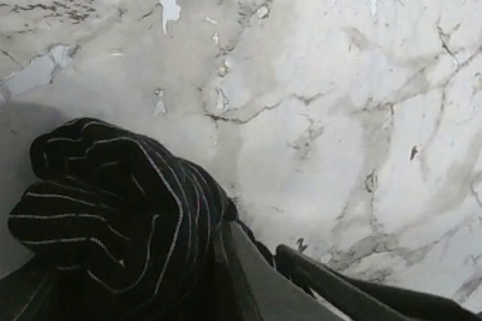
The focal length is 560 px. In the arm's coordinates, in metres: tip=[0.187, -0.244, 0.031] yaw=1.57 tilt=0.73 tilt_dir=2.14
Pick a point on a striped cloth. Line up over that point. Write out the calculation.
Striped cloth: pixel (125, 214)
Going straight down, the gripper lands at: (111, 198)
Offset right in the image ≈ -0.010 m (as if seen from straight overhead; perspective puts the point's pixel right of the landing spot)
Offset up in the image ≈ 0.013 m (as if seen from straight overhead; perspective puts the point's pixel below the landing spot)
Image right, in the arm's axes = (cos(yaw), sin(yaw)) = (cos(1.57), sin(1.57)) = (0.001, 1.000)
Image up, in the arm's axes = (-sin(yaw), cos(yaw)) = (-1.000, 0.001)
Move = offset right · image right + offset up · image up = -0.010 · (0.001, 1.000) + 0.013 · (-1.000, 0.001) = (-0.013, -0.010) m
Target = tip + move = (0.187, -0.244) + (-0.013, -0.010) = (0.174, -0.254) m
Distance to move = √((-0.013)² + (-0.010)²) = 0.016 m
Already lined up (within 0.02 m)? 0.016 < 0.02, so yes
